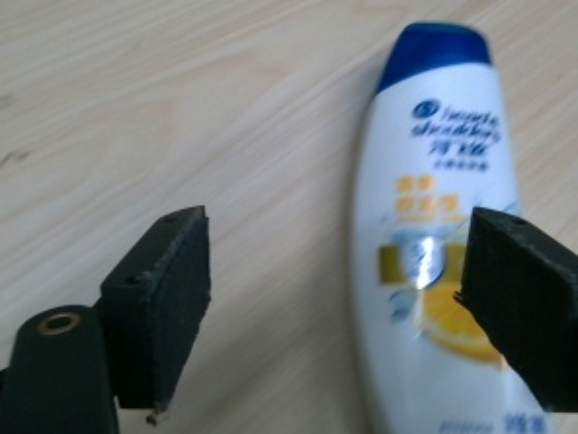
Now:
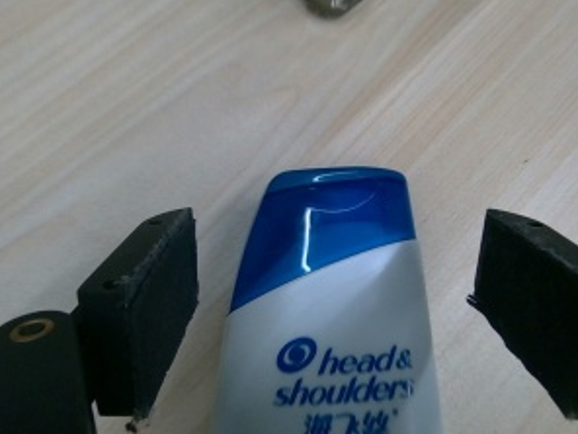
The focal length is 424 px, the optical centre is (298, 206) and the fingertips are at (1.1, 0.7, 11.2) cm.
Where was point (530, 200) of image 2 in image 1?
[561, 101]
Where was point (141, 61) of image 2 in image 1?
out of view
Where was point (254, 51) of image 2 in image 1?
out of view
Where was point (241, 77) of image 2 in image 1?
out of view
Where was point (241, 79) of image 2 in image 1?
out of view
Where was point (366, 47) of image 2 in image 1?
out of view
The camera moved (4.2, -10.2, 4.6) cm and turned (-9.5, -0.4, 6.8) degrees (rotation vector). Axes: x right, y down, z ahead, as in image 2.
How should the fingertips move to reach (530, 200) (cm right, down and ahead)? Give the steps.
Match in image 1: (561, 101)
Lens distortion: small
Without the rotation = (561, 101) rotated by (9.5, 0.4, -6.8) degrees = (563, -12)
Shift in y = -12 - 200 = -212 px
Pixels from centre = -12 - 206 = -218 px
Depth = (focal length * move down - pixels from centre * move ahead) / shift = (424 * (-10.2) - (-218) * 4.6) / (-212) = (-4324.8 - (-1002.8)) / (-212) = -3322 / (-212) = 15.7 cm
Right of the camera = (x - centre x) * depth / focal length = (530 - 298) * 15.7 / 424 = 8.6 cm
Down from the camera = (y - centre y) * depth / focal length = (200 - 206) * 15.7 / 424 = -0.2 cm
Offset = (right, down, depth) - fingertips = (8.6, -0.2, 15.7) - (1.1, 0.7, 11.2) = (7.5, -0.9, 4.5) cm
Between the fingers? no
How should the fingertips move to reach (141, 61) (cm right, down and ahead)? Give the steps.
Match in image 1: out of view, so can't triangulate
Estimated depth ~ 15.2 cm
Right of the camera = (x - centre x) * depth / focal length = (141 - 298) * 15.2 / 424 = -5.6 cm
Down from the camera = (y - centre y) * depth / focal length = (61 - 206) * 15.2 / 424 = -5.2 cm
Offset = (right, down, depth) - fingertips = (-5.6, -5.2, 15.2) - (1.1, 0.7, 11.2) = (-6.7, -5.9, 4.0) cm
Between the fingers? no
